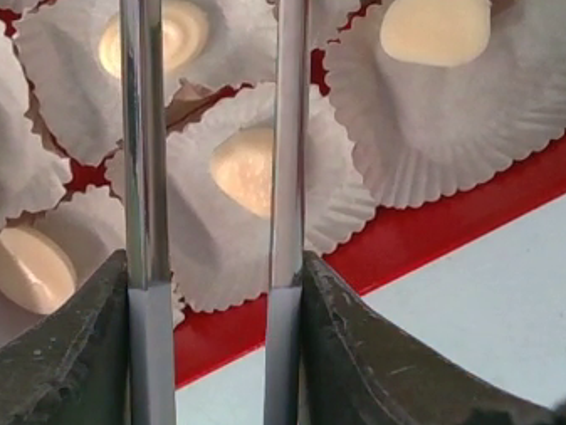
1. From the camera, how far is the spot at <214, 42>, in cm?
23.5 cm
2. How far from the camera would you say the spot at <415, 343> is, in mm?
97 mm
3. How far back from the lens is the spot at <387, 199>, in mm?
253 mm
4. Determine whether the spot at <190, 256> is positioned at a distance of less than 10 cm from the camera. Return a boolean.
false
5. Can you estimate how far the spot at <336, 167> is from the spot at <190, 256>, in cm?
6.1 cm
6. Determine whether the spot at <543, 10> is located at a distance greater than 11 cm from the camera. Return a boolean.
true
